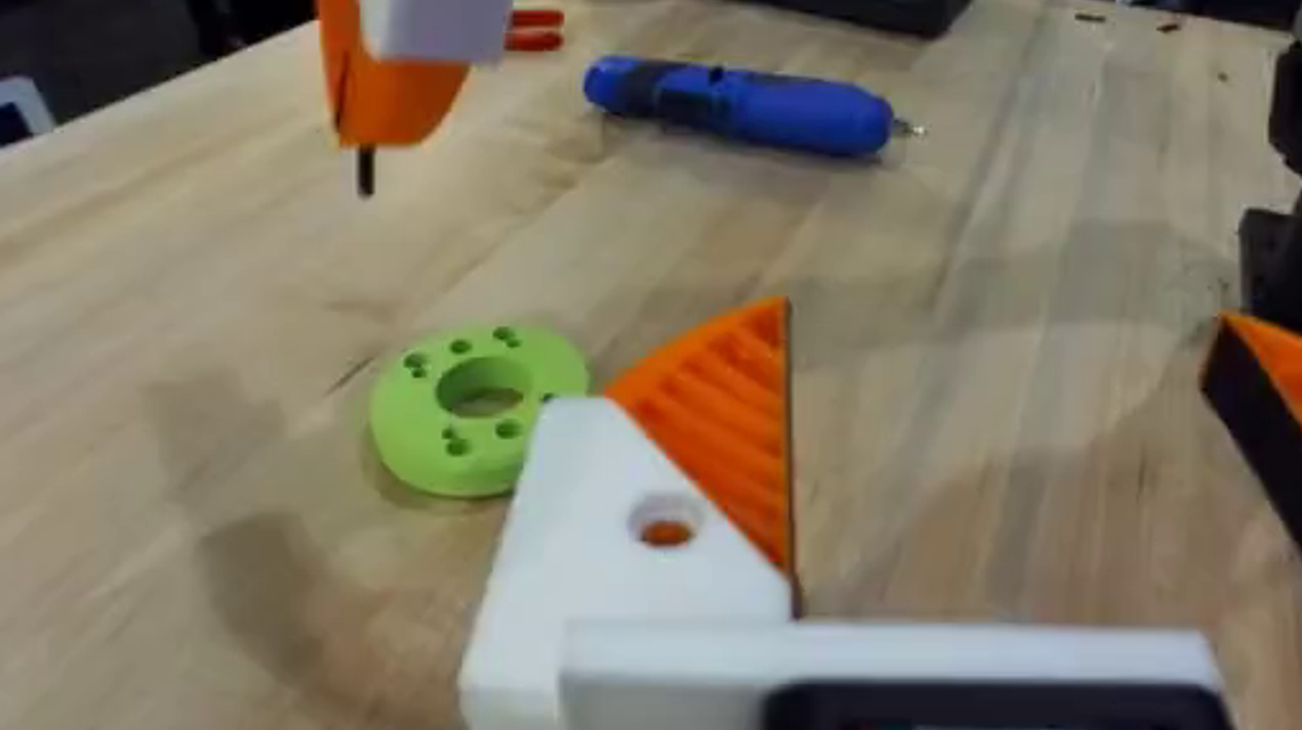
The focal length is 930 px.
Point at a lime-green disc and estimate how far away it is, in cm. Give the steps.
Pixel: (463, 391)
Edge pixels: (406, 481), (527, 326)
Size in pixels = sqrt((527 - 406)^2 + (481 - 326)^2) = 197 px
Real size: about 8.5 cm
Depth = focal length * real size / size in pixels = 930 * 8.5 / 197 = 40.1 cm
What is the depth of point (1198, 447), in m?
0.412
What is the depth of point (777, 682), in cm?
9.9
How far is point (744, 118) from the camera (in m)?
0.594
